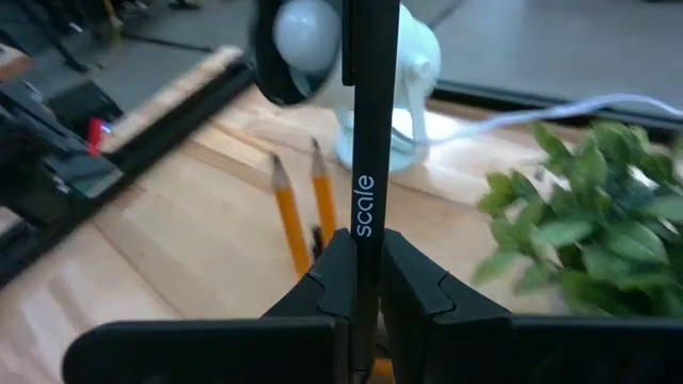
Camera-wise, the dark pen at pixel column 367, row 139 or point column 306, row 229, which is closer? The dark pen at pixel column 367, row 139 is nearer.
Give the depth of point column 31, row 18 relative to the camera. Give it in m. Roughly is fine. The camera is 3.10 m from point column 31, row 18.
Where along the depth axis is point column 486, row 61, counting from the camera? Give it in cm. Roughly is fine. Point column 486, row 61 sits about 195 cm away.
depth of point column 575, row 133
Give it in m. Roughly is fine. I'd say 0.34 m.
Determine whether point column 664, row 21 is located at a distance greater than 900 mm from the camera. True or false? true
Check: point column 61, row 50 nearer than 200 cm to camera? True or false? false
